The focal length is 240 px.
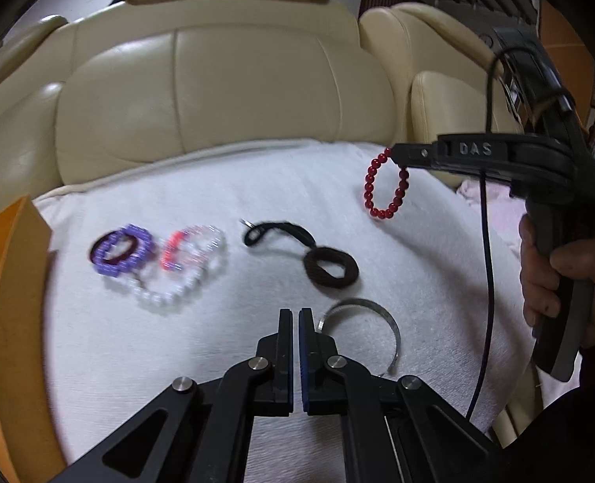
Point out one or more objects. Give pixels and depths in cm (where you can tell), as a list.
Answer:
- purple bead bracelet [122,249]
- white bead bracelet [169,294]
- orange box [8,298]
- black cord [293,229]
- dark brown hair tie [331,269]
- silver cuff [370,326]: 16.0 cm

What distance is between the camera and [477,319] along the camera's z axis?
17.1 centimetres

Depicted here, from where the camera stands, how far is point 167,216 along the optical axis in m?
0.213

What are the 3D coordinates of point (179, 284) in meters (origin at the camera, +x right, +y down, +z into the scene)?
(-0.087, 0.031, 0.161)

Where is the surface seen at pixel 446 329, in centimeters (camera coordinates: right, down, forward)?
(12.4, 7.1, 16.3)

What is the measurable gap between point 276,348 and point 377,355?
9.4 centimetres

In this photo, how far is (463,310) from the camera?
0.583 feet

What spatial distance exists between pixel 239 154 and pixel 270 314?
24.3 cm

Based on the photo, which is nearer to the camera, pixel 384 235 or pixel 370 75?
pixel 384 235

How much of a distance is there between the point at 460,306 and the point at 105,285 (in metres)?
0.309

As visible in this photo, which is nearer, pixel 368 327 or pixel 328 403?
pixel 328 403

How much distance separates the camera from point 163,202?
9.00 inches

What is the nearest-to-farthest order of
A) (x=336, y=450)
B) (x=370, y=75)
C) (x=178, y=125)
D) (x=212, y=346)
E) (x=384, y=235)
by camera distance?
(x=336, y=450), (x=212, y=346), (x=384, y=235), (x=178, y=125), (x=370, y=75)

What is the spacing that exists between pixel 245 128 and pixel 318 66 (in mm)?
181

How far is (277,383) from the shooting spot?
67 mm

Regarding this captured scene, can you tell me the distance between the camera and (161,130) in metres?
0.265

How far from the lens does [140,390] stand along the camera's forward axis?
10.4 centimetres

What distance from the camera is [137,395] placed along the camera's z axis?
10.1 centimetres
